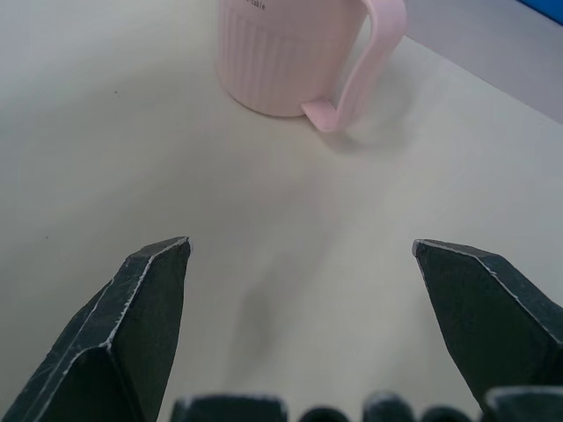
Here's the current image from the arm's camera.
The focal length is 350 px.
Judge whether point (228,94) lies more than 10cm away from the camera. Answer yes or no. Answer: yes
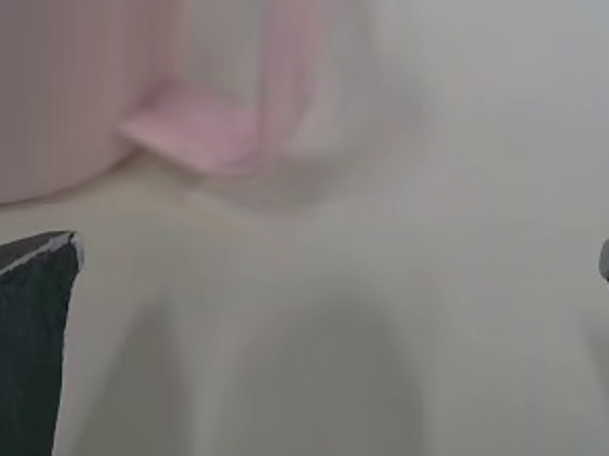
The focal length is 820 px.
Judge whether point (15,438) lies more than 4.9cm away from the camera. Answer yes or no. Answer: yes
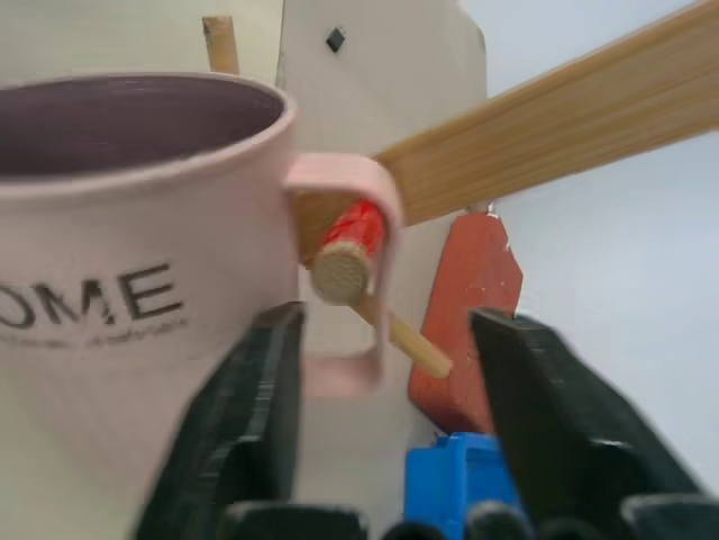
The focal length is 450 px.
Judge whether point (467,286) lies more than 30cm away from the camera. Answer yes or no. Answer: yes
